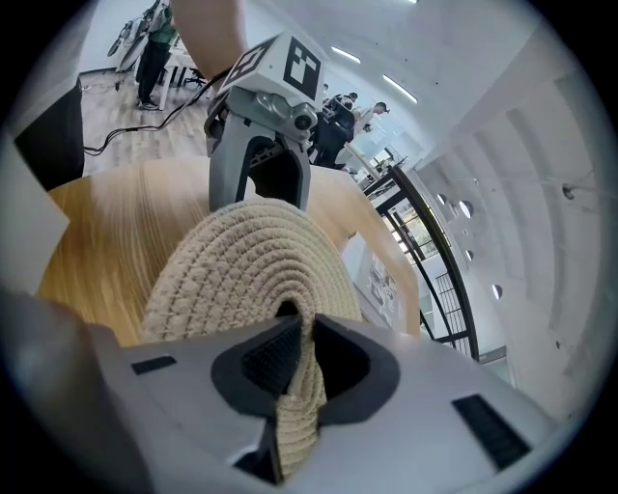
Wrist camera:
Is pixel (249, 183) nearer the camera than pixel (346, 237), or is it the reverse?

pixel (249, 183)

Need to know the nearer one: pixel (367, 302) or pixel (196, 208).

pixel (196, 208)

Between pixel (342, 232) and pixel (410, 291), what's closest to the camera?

pixel (342, 232)

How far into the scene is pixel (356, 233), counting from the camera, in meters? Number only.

0.371

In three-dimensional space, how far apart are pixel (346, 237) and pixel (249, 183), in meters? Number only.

0.282

